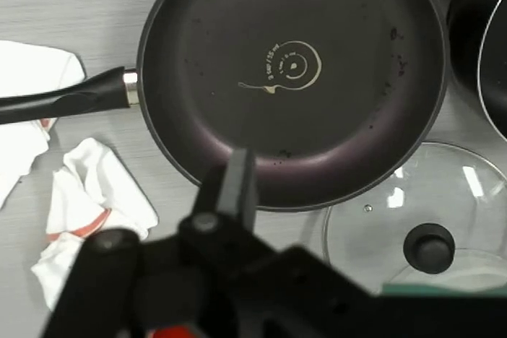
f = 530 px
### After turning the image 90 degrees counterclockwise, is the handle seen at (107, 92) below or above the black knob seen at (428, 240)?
below

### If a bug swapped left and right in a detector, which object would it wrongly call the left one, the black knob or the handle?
the black knob

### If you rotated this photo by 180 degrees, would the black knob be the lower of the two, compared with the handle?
no

